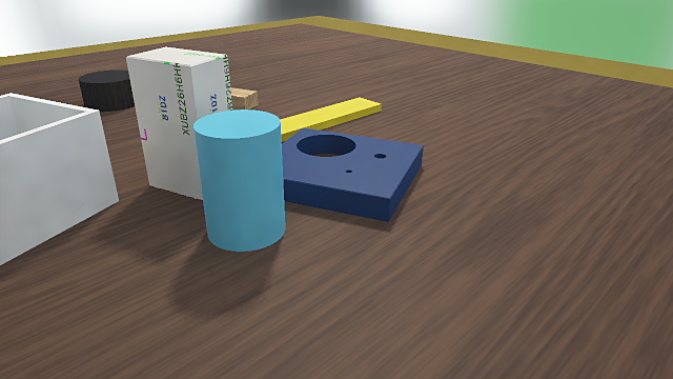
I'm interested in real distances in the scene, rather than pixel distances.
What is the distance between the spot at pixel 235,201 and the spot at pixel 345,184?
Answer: roughly 3 inches
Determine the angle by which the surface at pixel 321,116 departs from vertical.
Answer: roughly 89°
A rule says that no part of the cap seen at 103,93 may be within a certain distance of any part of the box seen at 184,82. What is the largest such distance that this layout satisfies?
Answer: roughly 6 inches
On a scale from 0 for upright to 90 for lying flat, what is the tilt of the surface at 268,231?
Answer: roughly 0°
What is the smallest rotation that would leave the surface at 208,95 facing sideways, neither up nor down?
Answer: roughly 0°
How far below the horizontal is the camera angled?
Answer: roughly 27°
